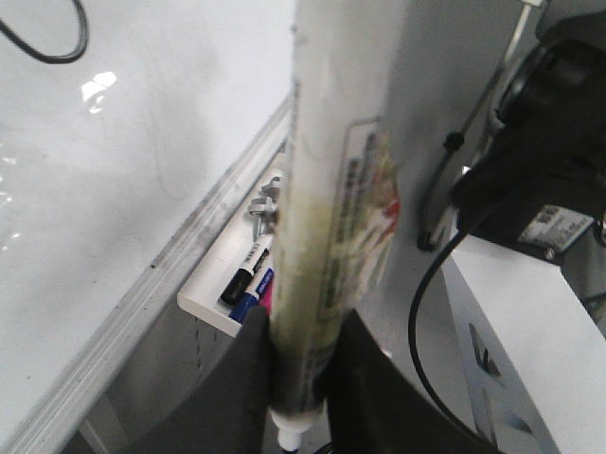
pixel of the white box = x=530, y=351
